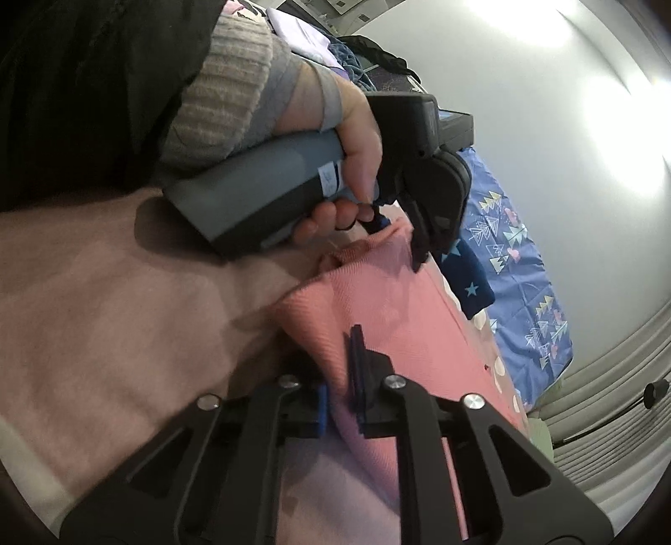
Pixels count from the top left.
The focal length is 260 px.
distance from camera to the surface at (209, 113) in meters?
0.070 m
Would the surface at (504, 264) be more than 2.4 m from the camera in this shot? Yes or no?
No
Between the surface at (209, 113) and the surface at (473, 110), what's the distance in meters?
1.531 m
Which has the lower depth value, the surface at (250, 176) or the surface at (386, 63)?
The surface at (250, 176)
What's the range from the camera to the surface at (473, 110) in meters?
1.088 m
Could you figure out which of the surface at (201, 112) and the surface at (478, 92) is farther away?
The surface at (478, 92)
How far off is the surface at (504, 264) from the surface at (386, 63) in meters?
1.179 m
